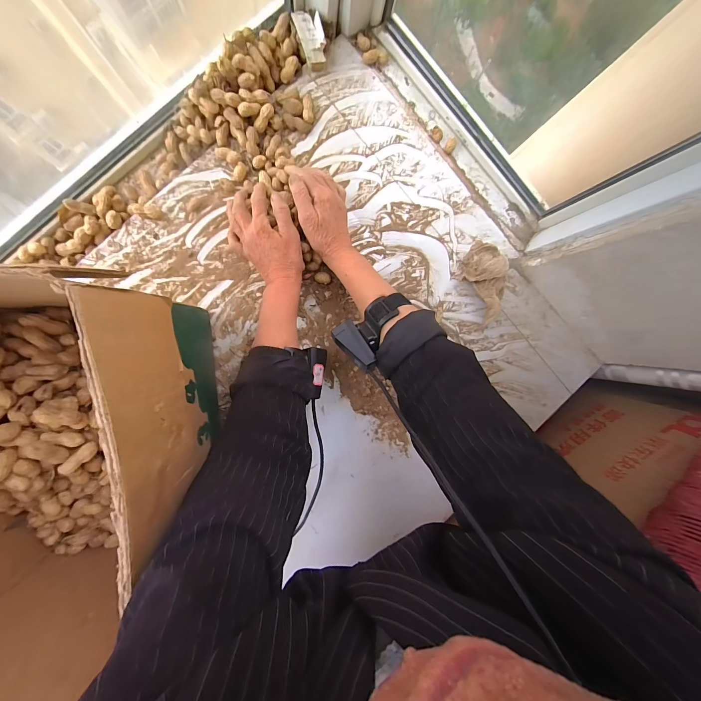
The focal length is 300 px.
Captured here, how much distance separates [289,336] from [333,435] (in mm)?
203

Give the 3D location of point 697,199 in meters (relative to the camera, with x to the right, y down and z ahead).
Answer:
(0.317, -0.138, 0.275)

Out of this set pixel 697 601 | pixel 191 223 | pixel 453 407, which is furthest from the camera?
pixel 191 223

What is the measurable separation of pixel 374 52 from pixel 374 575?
64.0 cm

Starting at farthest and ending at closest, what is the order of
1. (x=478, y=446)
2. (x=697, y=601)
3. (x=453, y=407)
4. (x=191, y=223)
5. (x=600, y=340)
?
(x=600, y=340)
(x=191, y=223)
(x=453, y=407)
(x=478, y=446)
(x=697, y=601)

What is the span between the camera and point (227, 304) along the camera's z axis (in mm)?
452

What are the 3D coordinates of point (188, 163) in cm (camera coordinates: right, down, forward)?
(-23.5, -27.1, 43.5)

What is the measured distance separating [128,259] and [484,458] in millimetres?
513

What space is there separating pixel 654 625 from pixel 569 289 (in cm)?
44.2

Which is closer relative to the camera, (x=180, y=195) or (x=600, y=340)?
(x=180, y=195)

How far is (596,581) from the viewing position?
14.0 cm

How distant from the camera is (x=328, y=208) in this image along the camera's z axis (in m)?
0.397

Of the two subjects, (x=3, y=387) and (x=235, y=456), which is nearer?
(x=235, y=456)

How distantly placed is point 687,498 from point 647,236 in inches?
11.66

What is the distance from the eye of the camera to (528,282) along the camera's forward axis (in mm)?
507

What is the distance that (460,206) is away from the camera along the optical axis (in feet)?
1.593

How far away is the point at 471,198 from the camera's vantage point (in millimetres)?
486

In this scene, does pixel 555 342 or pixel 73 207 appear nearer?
pixel 73 207

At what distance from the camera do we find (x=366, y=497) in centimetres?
50.4

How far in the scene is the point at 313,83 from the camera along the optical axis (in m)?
0.445

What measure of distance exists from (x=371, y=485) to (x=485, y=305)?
1.143 ft

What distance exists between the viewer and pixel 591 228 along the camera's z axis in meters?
0.388

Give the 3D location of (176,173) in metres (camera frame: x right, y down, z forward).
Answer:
(-0.252, -0.257, 0.436)
